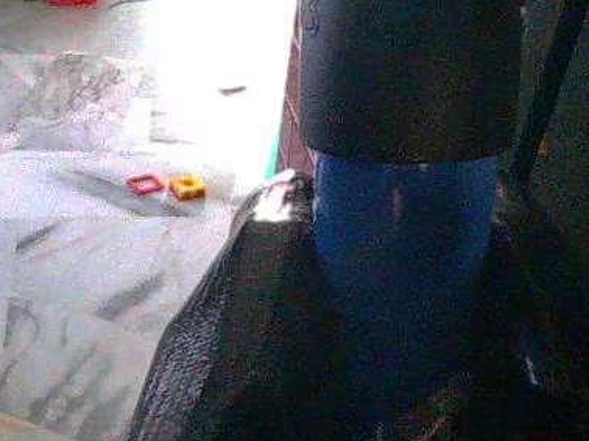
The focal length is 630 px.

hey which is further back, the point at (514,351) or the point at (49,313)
the point at (49,313)
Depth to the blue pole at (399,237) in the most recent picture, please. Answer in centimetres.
6.5 centimetres
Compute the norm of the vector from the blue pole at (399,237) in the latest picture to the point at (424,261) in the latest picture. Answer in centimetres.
0.4 centimetres
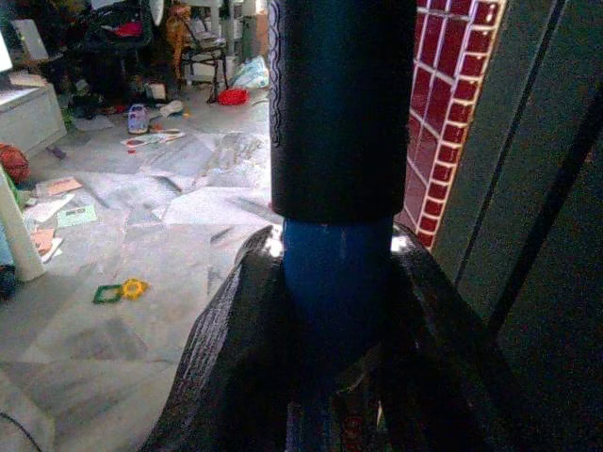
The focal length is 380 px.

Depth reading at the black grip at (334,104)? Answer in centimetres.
5.8 centimetres
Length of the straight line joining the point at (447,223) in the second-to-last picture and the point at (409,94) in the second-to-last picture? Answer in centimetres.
1.4 centimetres
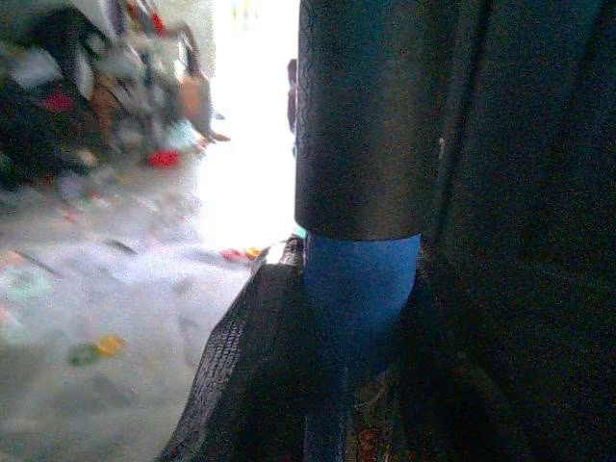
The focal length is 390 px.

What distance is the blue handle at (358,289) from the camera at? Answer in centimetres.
6.6 centimetres
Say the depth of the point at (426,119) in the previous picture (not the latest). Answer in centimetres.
40.6 centimetres
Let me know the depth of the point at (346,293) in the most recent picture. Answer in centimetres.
6.6 centimetres
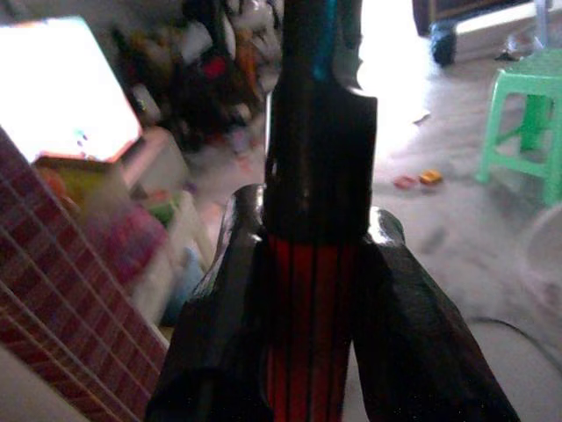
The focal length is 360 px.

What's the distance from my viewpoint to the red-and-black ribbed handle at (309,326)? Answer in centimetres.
7.8 centimetres
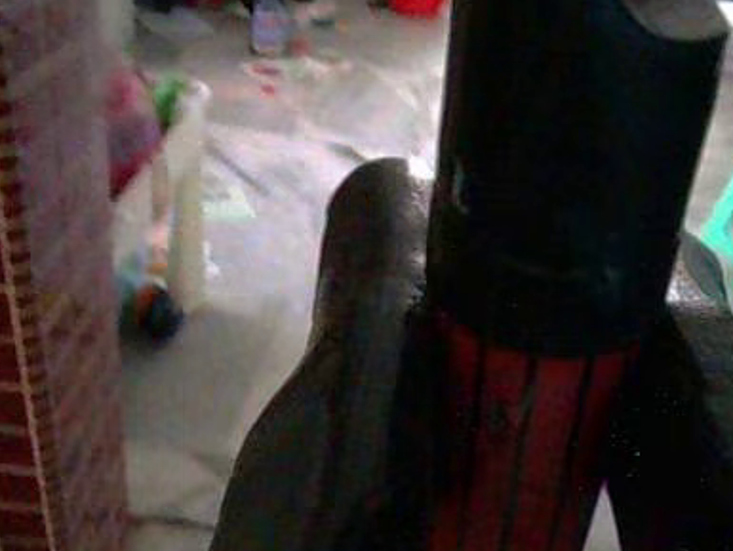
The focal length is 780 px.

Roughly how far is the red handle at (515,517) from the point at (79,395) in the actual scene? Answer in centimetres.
73.4 centimetres
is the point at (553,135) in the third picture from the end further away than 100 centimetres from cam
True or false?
false
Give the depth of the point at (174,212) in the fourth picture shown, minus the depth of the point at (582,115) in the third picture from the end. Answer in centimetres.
51.0 centimetres
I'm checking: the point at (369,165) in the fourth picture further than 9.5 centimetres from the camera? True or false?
false
